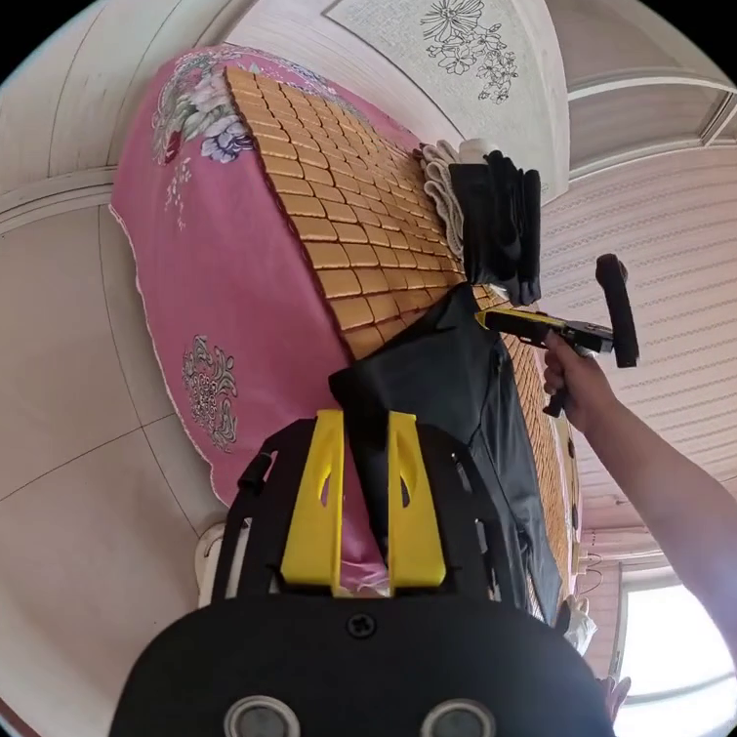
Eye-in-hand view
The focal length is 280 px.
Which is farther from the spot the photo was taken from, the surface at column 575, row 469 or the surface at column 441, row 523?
the surface at column 575, row 469
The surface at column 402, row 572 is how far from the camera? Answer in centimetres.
5.5 cm
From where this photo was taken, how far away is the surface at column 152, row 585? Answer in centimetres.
34.8 cm
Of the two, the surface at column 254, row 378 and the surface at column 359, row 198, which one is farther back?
the surface at column 359, row 198
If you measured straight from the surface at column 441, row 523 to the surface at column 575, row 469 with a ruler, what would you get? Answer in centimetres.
224.0 cm
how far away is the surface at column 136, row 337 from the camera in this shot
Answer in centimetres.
51.1 cm
